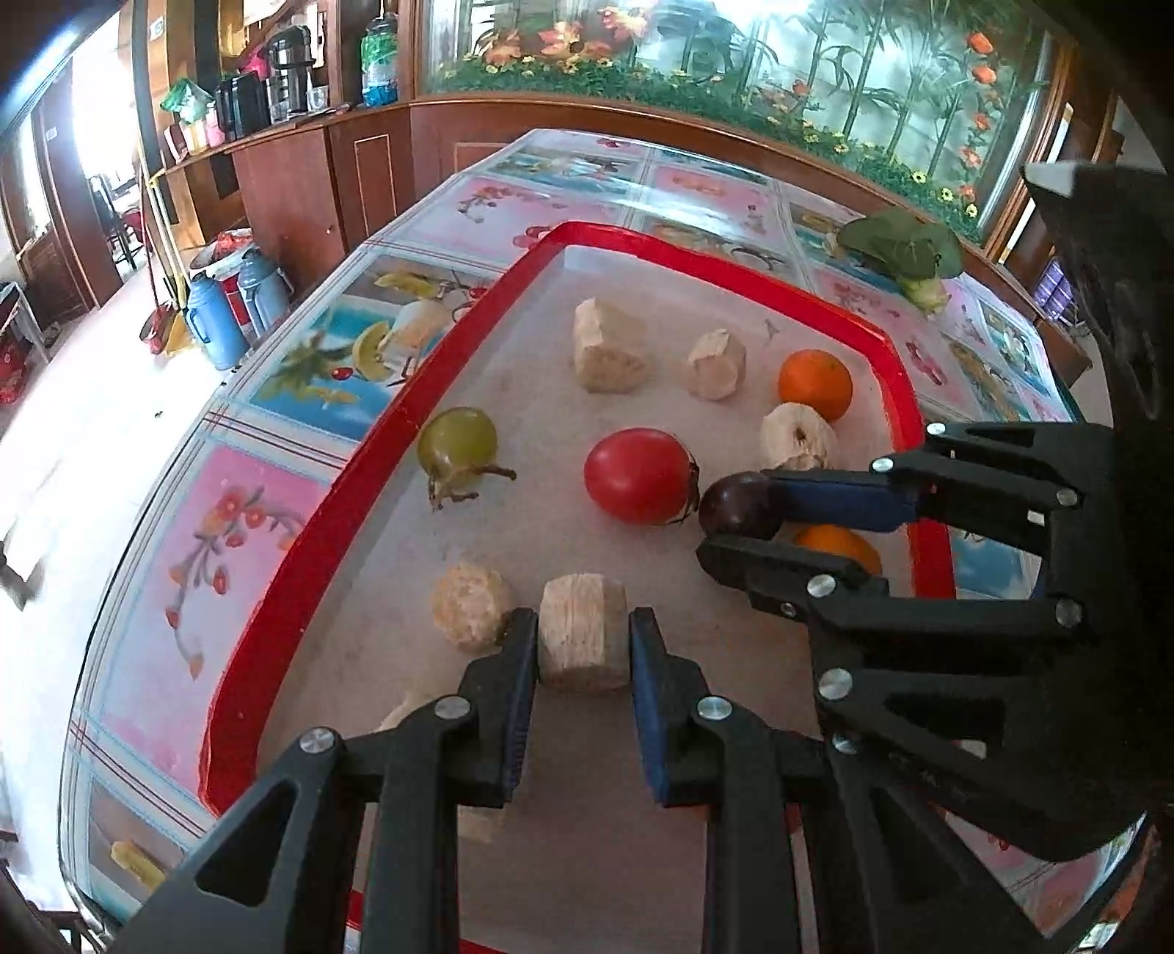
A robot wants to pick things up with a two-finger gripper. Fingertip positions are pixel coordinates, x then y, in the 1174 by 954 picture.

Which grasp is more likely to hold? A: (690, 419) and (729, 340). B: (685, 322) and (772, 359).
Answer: A

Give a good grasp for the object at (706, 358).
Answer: [[665, 353], [761, 399]]

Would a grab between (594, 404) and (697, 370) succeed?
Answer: No

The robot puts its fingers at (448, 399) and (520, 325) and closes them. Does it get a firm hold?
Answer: No

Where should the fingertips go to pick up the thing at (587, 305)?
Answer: [[544, 356], [666, 365]]

